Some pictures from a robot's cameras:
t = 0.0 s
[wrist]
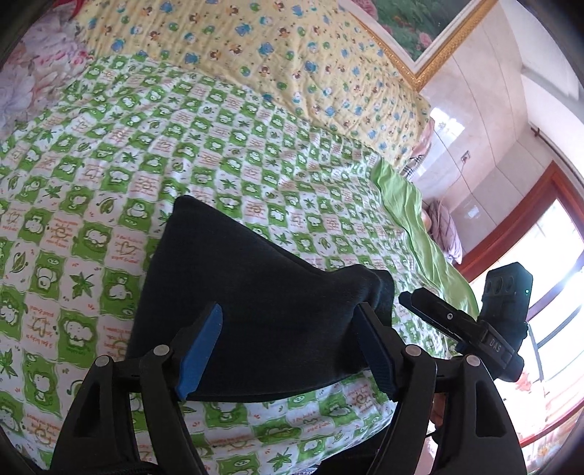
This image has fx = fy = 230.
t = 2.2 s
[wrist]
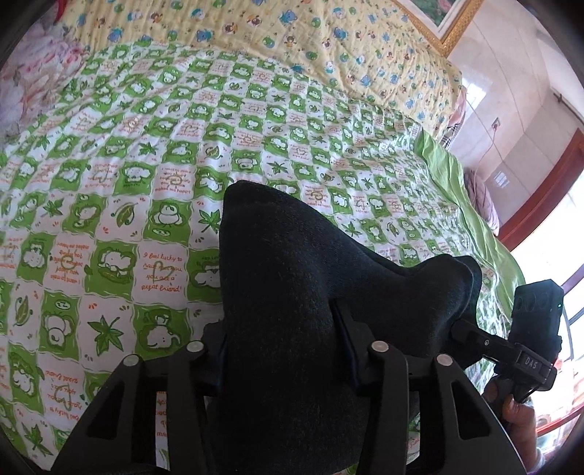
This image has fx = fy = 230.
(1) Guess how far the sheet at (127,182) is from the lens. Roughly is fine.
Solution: 0.17 m.
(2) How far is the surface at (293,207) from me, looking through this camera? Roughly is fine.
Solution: 0.13 m.
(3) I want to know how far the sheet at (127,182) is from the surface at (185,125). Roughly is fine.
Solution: 0.12 m.
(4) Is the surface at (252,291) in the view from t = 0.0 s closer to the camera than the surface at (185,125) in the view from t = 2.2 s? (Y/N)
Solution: Y.
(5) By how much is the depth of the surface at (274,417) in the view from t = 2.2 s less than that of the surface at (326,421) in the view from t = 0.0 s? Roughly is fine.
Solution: 0.11 m.
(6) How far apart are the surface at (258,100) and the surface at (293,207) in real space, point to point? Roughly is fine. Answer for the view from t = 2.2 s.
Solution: 0.32 m.
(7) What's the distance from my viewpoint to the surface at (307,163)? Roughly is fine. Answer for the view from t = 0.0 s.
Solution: 0.53 m.
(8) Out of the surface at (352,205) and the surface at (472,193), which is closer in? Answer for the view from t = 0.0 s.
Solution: The surface at (352,205).
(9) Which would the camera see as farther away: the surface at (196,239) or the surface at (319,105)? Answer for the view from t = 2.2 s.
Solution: The surface at (319,105).
